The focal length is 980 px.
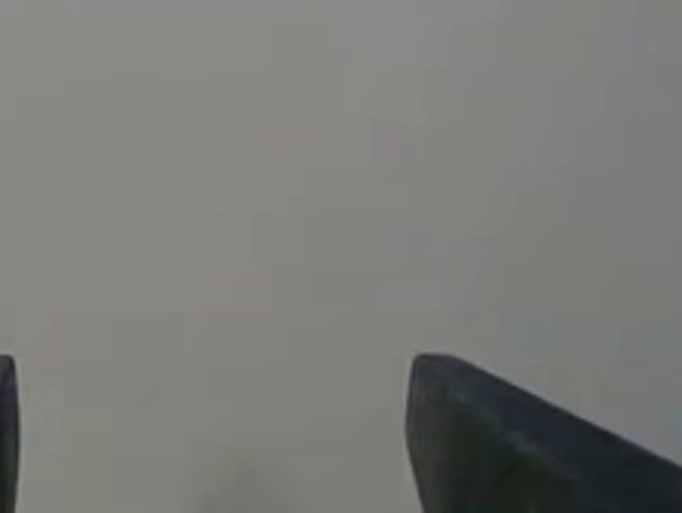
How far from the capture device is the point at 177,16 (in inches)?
7.62

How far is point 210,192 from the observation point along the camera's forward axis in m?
0.17

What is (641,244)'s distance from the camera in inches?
6.32

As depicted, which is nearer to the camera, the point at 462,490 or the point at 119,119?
the point at 462,490

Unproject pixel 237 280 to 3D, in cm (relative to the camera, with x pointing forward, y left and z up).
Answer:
(16.4, 1.8, -0.4)

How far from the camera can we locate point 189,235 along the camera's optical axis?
169 mm

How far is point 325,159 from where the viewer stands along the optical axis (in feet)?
0.57

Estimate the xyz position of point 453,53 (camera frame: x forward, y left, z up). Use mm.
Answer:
(181, -19, 36)

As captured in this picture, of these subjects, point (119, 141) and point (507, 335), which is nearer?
point (507, 335)

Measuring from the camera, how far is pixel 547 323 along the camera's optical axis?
156mm

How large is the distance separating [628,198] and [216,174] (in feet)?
0.22

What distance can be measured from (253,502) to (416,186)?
0.192 ft

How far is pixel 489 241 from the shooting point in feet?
0.54

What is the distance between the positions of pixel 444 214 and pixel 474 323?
0.065ft

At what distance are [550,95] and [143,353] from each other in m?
0.08

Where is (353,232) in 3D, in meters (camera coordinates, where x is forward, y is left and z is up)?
(0.166, -0.001, 0.004)

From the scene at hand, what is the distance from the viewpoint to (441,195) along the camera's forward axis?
16.8 cm

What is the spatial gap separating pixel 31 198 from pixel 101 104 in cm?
2.3

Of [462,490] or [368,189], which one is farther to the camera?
[368,189]

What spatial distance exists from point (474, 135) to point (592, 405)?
0.161 ft

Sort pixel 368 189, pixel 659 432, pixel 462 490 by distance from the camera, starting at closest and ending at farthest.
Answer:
1. pixel 462 490
2. pixel 659 432
3. pixel 368 189

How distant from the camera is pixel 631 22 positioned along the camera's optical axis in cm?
18.0

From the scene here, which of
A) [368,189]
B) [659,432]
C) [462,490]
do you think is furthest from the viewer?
[368,189]
